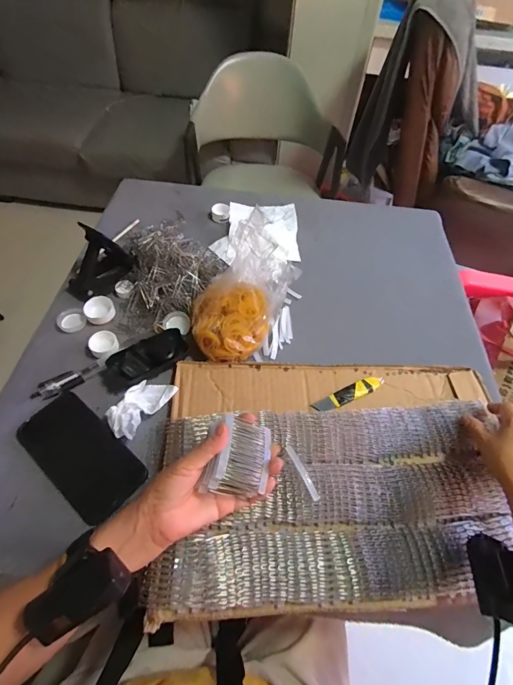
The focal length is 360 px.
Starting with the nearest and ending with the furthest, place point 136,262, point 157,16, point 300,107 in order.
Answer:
point 136,262 < point 300,107 < point 157,16

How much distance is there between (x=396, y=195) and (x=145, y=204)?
859 millimetres

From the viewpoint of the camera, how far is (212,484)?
0.324 metres

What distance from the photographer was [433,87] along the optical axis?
928mm

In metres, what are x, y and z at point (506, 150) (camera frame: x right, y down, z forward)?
(0.720, -0.553, 1.024)

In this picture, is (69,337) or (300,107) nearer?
(69,337)

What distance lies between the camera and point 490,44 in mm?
1480

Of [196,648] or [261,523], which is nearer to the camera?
[261,523]

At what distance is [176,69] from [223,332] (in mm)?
1986

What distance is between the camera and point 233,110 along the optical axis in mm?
1277

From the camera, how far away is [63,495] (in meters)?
0.423

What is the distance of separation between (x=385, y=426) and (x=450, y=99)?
3.100 ft

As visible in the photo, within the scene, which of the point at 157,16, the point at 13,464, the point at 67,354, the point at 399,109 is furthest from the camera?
the point at 157,16

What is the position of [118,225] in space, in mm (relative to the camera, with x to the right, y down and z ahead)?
(-268, -227, 692)

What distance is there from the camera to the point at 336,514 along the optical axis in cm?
39.6

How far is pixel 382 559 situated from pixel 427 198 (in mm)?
1082

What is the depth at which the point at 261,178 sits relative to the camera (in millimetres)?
1319

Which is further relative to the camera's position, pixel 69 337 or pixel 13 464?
pixel 69 337

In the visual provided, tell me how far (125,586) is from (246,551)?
14.2cm

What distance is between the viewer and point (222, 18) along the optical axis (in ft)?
5.906

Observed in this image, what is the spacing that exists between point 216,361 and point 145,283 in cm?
17.2

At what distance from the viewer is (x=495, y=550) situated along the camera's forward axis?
0.332m

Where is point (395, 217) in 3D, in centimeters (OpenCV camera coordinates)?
(29.3, -26.3, 74.7)
